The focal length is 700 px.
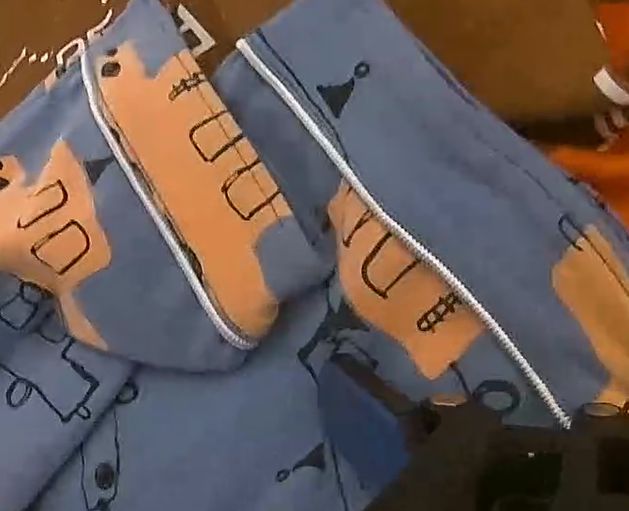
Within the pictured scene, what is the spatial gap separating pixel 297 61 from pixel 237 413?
0.085 metres

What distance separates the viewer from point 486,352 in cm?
13.1

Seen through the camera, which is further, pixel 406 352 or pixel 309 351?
pixel 309 351

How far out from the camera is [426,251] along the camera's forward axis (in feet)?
0.442

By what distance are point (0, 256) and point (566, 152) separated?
0.146 metres

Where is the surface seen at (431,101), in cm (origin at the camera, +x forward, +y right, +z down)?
(13.7, 2.4, -3.0)

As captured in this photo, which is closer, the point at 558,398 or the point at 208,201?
the point at 558,398

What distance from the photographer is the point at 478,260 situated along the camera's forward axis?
0.129 metres

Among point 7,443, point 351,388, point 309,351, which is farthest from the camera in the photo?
point 7,443

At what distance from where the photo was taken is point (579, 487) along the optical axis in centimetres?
7.5

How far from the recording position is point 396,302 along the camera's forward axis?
14.5 centimetres

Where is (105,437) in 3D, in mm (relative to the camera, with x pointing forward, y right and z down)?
(178, -54, 50)

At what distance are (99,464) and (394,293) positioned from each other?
91 mm

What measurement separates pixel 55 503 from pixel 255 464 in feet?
0.201

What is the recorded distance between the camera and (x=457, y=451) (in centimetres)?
8.3

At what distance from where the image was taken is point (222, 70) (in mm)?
170

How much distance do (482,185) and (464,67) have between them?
0.032 m

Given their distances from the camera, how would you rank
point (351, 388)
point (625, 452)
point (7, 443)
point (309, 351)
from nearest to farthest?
point (625, 452) → point (351, 388) → point (309, 351) → point (7, 443)

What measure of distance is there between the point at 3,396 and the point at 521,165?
0.161m

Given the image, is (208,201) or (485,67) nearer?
(485,67)

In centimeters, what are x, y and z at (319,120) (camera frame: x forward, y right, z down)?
(15.2, 0.1, -2.9)

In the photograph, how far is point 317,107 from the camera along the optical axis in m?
0.153

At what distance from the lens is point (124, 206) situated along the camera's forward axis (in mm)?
175
